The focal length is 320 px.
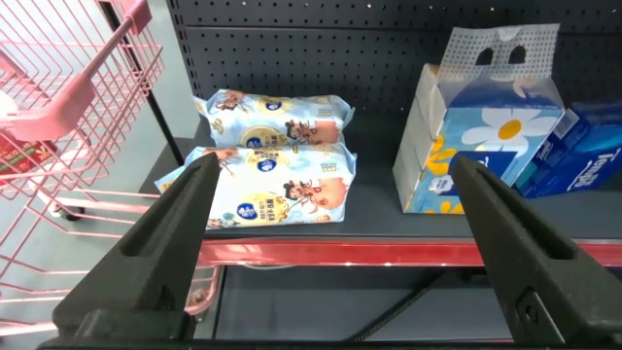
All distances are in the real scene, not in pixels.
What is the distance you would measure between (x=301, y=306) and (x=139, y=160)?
83.8 centimetres

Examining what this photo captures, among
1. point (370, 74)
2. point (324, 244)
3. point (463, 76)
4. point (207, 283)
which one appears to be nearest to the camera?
point (463, 76)

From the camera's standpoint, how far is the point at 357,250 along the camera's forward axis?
467 mm

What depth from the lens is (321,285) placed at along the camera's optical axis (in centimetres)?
82.9

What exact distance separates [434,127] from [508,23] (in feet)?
0.969

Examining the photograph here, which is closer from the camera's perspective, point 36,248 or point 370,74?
point 370,74

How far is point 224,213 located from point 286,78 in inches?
11.94

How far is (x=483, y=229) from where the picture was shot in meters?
0.107

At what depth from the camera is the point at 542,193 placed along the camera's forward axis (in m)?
0.522

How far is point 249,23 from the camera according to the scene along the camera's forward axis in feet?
1.732

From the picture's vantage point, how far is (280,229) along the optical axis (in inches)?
18.19

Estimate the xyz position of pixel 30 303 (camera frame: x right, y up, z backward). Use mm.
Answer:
(-771, -351, -878)

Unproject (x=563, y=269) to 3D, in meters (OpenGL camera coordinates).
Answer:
(0.060, -0.022, -0.075)

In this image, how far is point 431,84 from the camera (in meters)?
0.388

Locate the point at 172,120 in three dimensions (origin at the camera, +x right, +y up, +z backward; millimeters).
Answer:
(-600, 248, -1390)

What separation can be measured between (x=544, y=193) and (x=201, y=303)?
2.483 ft

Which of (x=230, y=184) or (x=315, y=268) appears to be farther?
(x=315, y=268)

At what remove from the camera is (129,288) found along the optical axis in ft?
0.227

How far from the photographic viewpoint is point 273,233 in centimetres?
45.6

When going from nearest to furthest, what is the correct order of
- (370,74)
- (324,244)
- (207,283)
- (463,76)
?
(463,76) < (324,244) < (370,74) < (207,283)

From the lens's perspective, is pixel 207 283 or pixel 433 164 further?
pixel 207 283

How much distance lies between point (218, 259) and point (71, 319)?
16.56 inches

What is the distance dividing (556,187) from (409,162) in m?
0.261
